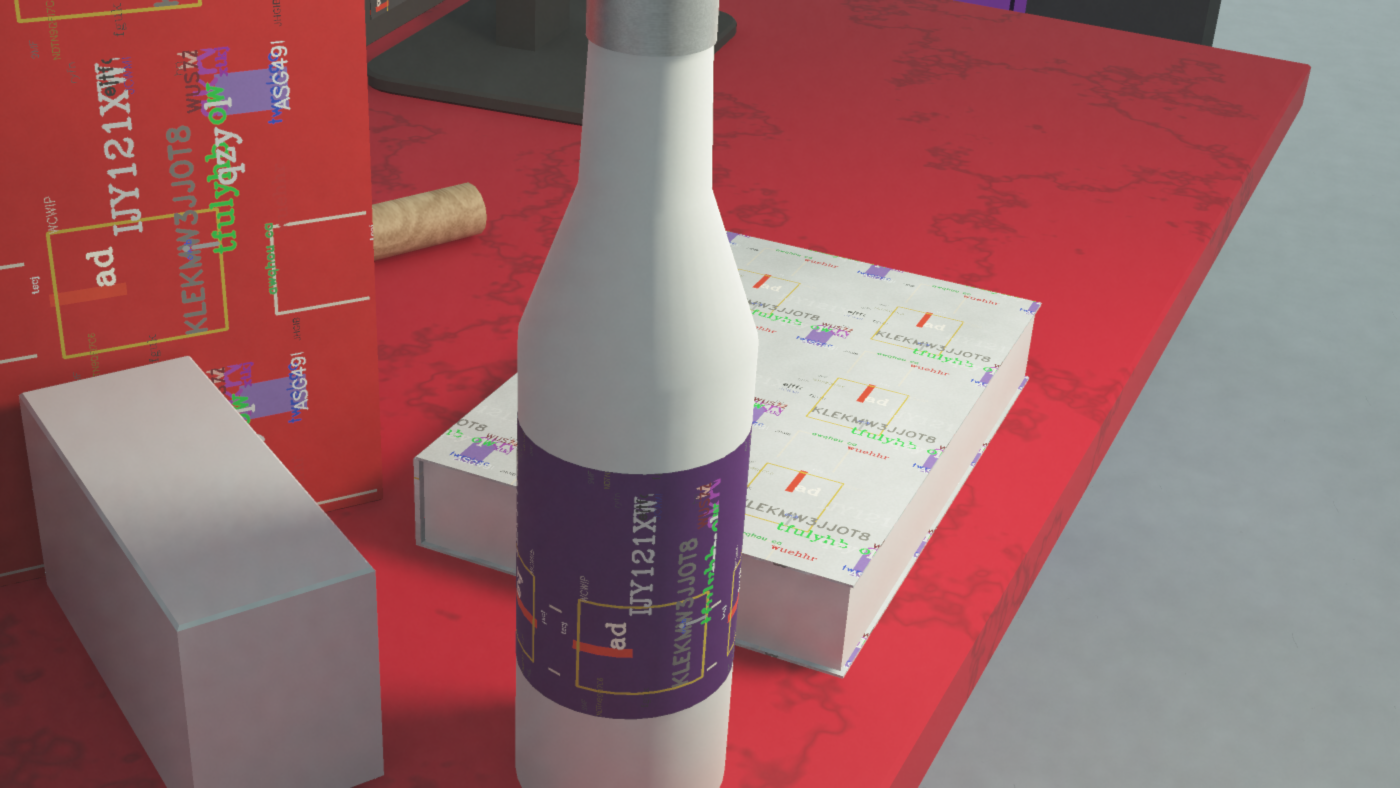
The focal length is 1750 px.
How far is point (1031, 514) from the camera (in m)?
0.63
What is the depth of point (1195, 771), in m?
1.62
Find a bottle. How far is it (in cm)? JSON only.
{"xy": [634, 430], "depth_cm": 41.5}
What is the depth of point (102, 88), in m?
0.50
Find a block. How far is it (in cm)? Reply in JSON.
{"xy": [205, 583], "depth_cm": 44.7}
